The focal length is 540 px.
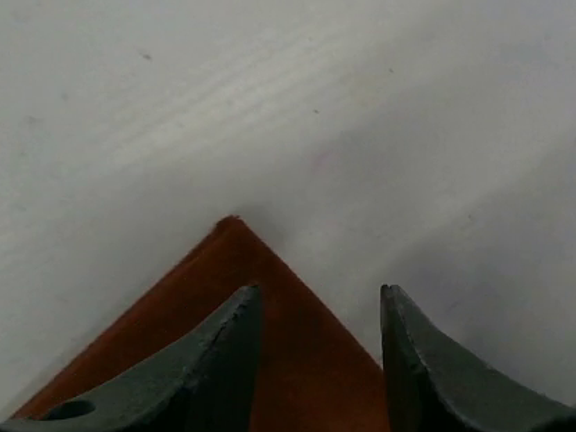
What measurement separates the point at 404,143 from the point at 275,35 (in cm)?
6.7

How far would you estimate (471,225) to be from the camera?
0.227 m

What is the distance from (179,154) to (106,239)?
40 mm

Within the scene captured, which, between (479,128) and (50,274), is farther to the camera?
(479,128)

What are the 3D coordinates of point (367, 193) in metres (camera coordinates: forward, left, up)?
(0.218, -0.032, 0.009)

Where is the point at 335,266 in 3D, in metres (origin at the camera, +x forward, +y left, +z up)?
(0.218, -0.019, -0.020)

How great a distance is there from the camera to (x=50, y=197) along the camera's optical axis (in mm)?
198

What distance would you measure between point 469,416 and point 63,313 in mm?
172

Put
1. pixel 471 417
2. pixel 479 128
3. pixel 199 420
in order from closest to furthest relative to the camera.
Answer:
pixel 471 417 < pixel 199 420 < pixel 479 128

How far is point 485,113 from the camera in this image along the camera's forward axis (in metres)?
0.225

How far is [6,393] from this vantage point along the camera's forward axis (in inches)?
7.87

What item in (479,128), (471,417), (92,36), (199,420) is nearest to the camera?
(471,417)

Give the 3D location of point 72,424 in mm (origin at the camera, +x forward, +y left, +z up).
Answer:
(64, 24, -23)

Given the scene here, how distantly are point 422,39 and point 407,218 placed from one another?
0.075 m

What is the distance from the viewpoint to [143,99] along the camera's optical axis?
0.201m

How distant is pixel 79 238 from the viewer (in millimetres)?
200

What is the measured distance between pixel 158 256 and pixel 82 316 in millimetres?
33

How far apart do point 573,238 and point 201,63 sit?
0.180 meters

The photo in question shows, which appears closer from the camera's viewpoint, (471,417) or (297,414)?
(471,417)

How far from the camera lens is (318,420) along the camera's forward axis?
0.700ft

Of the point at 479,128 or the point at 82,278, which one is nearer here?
the point at 82,278

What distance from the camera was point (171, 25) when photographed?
201mm

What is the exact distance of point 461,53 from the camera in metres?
0.221
